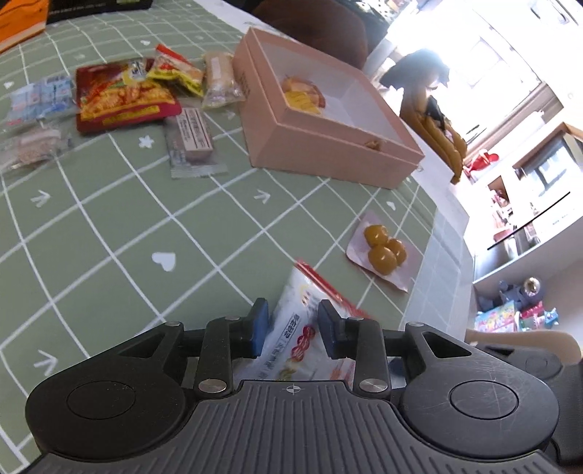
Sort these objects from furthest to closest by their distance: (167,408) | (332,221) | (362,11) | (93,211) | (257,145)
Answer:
(362,11) → (332,221) → (257,145) → (93,211) → (167,408)

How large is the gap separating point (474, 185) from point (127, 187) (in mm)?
4414

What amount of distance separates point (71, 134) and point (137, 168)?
7.3cm

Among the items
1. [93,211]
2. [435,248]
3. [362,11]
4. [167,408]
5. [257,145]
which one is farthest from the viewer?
[362,11]

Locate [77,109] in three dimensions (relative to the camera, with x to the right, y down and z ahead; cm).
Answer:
(-18.6, -11.4, 16.1)

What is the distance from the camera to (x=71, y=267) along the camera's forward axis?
121 millimetres

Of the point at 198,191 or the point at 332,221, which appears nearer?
the point at 198,191

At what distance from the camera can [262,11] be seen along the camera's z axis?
0.815 metres

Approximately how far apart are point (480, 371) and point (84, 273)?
0.187 m

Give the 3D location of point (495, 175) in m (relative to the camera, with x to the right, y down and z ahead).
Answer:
(2.927, -0.941, 3.039)

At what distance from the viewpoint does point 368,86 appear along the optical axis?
0.353 meters

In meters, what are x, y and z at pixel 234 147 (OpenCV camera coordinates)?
(-0.052, -0.084, 0.232)

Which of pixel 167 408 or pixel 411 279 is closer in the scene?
pixel 167 408

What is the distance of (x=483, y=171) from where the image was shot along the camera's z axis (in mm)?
3417

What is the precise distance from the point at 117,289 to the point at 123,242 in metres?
0.031

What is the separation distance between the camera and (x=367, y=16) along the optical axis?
1.404m

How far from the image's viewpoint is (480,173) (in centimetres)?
346.2

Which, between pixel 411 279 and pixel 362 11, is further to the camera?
pixel 362 11

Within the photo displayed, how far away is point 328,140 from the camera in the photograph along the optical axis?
225 millimetres

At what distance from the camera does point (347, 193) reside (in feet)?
0.922

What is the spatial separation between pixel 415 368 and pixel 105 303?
0.152 meters

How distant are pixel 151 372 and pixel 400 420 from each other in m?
0.063

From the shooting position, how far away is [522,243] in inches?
69.31
